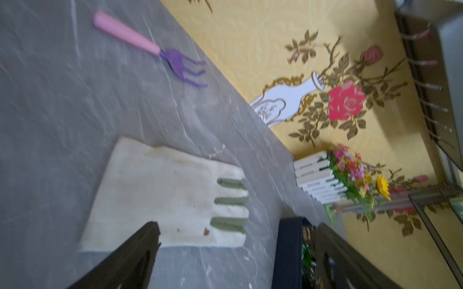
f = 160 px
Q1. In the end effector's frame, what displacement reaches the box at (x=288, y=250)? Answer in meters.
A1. right by 0.122 / down by 0.271 / forward by 0.150

